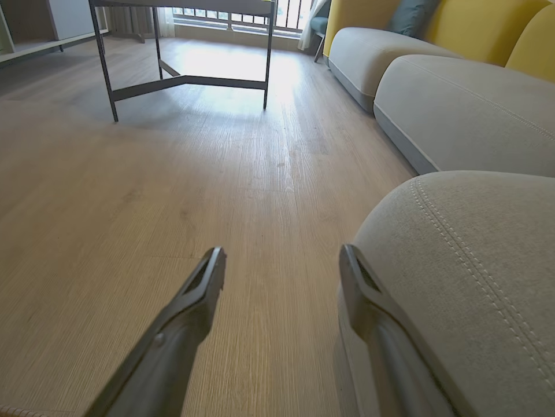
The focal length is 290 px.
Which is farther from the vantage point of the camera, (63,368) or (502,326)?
(63,368)

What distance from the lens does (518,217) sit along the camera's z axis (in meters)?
0.242

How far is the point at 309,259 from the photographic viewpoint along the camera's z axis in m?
0.672

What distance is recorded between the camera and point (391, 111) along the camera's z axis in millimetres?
1232

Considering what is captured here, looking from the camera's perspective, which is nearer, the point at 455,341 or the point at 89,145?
the point at 455,341

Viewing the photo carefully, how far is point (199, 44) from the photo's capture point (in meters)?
2.857

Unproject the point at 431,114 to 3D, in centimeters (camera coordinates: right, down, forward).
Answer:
(50.8, -30.8, 94.2)

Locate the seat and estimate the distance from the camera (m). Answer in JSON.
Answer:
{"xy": [517, 272], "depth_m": 0.200}

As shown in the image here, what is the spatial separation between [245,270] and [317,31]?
299.3 centimetres

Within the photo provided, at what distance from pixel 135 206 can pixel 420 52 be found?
148.3 centimetres

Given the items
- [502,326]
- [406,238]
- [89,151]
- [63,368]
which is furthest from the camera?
[89,151]

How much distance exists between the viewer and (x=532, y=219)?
0.238 m

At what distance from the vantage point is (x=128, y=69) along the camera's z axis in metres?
1.843

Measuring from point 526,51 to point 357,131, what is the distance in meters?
0.793

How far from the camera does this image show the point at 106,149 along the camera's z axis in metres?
0.993

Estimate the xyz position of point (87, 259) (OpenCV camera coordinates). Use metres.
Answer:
(-0.406, 0.108, 0.609)

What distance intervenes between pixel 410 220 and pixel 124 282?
1.770 feet

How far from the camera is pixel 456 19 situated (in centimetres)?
167.0
